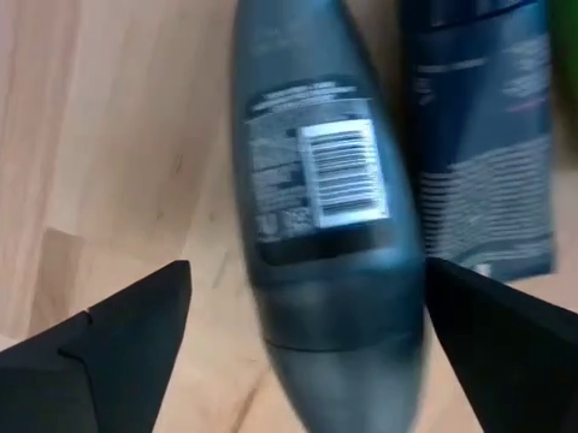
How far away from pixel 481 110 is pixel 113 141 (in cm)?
9.8

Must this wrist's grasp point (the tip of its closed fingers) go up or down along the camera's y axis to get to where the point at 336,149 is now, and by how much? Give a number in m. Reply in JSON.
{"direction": "up", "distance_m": 0.032}

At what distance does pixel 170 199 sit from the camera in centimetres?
12.0

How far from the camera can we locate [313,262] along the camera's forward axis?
8.1 cm

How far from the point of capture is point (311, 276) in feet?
0.27

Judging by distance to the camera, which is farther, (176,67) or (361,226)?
(176,67)

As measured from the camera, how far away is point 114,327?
0.07 meters

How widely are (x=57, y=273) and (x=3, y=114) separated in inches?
2.05

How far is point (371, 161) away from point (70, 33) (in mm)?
89

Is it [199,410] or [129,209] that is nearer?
[129,209]

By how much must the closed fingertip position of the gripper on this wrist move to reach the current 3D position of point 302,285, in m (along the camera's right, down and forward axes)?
(-0.005, -0.004, -0.027)

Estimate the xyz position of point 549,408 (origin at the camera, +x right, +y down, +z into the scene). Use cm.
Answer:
(4.4, 3.2, 6.6)

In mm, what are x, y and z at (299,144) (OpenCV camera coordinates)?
(2, -15, 81)

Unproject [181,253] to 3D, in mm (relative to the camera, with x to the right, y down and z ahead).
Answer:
(-35, 12, 126)

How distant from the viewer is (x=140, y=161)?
11.6 centimetres

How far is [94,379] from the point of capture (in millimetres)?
60

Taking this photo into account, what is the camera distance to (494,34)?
0.268ft

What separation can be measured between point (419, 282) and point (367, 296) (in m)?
0.01

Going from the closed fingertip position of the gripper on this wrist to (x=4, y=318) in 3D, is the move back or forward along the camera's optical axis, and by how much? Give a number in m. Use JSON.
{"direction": "forward", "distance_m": 0.025}

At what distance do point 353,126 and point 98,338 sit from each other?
62 millimetres

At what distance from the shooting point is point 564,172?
11.6 cm

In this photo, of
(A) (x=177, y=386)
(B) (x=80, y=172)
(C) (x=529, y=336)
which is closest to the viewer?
(C) (x=529, y=336)

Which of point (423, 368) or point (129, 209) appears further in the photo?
point (129, 209)

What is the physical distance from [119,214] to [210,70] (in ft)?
0.17

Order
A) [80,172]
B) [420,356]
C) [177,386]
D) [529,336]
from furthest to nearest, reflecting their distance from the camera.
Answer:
[177,386] > [80,172] > [420,356] > [529,336]

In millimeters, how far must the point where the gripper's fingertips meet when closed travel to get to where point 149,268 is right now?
56

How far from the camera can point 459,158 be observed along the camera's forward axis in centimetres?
9.4
